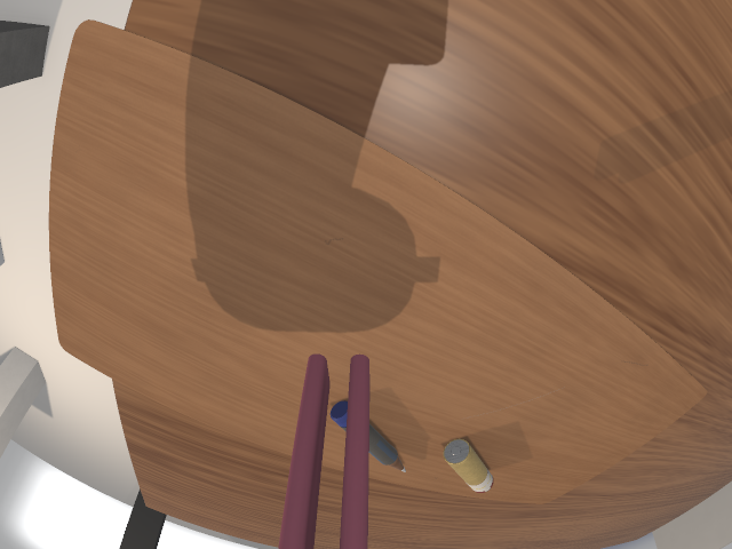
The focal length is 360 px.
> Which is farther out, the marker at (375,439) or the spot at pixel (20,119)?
The spot at pixel (20,119)
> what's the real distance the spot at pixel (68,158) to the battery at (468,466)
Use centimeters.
27.1 centimeters
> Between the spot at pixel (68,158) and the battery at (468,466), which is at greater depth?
The battery at (468,466)
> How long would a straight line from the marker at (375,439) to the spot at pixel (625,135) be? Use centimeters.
19.5 centimeters
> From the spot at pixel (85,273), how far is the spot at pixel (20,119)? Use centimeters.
129.6 centimeters
